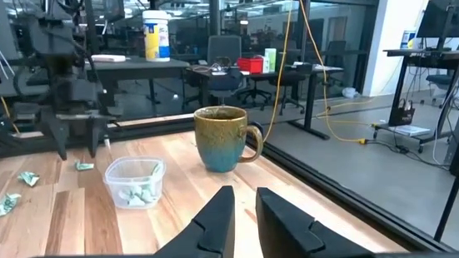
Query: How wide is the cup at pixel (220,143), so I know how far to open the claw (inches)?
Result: I'd put it at 4.9 inches.
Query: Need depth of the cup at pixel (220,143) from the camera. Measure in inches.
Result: Approximately 19.4 inches.
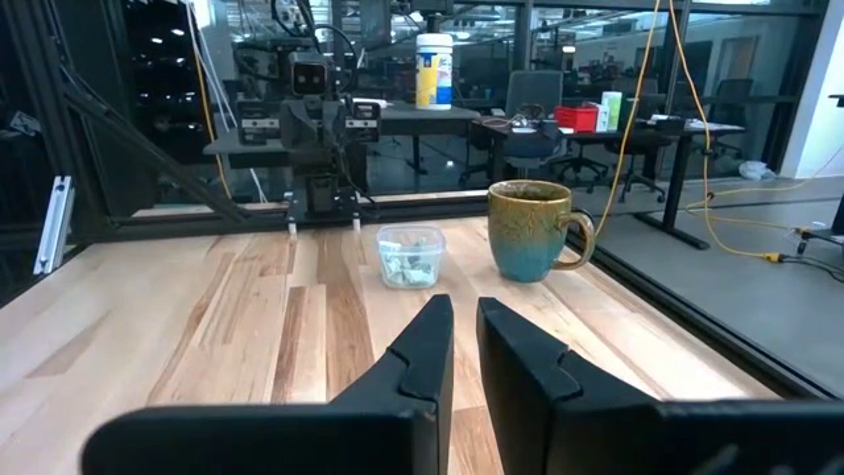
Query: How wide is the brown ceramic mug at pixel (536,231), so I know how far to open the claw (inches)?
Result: I'd put it at 4.9 inches.
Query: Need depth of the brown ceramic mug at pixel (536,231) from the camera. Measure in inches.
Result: Approximately 19.8 inches.
